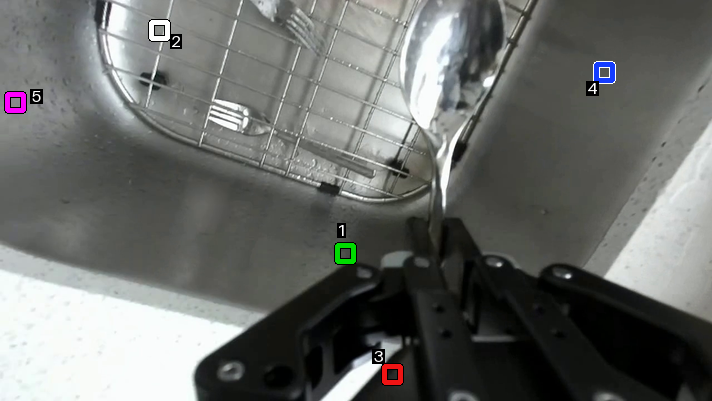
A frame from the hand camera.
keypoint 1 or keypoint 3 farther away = keypoint 1
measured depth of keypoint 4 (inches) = 12.1
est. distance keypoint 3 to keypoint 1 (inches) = 10.8
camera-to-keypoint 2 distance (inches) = 14.6
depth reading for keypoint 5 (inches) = 11.0
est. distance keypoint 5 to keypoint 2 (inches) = 5.4
